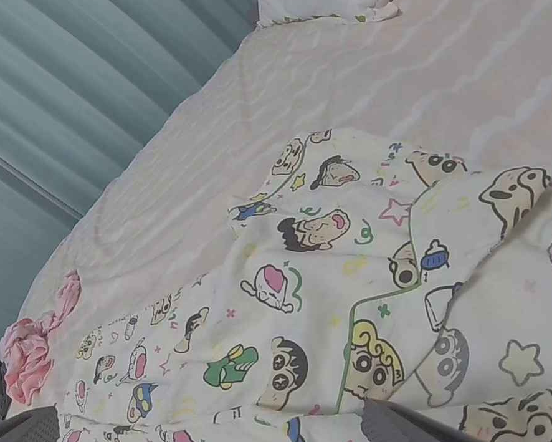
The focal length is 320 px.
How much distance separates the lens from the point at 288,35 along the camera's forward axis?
0.725 meters

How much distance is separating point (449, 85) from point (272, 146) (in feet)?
0.748

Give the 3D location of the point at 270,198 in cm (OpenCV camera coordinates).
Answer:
(-0.5, -2.5, 35.8)

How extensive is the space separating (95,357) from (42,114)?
136.9 centimetres

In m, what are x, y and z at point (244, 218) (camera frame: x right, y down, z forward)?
(-0.032, -0.003, 0.329)

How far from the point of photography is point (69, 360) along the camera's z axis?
1.544 ft

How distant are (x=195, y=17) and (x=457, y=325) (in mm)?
1480

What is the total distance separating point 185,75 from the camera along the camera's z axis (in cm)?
135.4

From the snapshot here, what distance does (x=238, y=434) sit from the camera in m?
0.183

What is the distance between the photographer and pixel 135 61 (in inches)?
49.28

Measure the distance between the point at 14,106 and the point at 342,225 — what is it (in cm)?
165.0

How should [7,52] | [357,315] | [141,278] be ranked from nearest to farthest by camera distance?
[357,315] < [141,278] < [7,52]

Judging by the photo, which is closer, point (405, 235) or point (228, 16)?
point (405, 235)

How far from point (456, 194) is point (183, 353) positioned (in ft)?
0.853

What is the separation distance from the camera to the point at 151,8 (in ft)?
3.812

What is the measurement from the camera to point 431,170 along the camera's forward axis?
0.233 m

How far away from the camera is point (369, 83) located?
1.223ft

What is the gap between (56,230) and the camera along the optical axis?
1.554m

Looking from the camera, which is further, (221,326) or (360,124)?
(360,124)

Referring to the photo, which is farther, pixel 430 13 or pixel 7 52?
pixel 7 52

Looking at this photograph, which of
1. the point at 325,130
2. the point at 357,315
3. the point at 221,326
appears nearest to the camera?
the point at 357,315

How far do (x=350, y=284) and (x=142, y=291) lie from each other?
0.329 m

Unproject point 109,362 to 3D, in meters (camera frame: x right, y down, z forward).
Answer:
(-0.217, 0.190, 0.365)
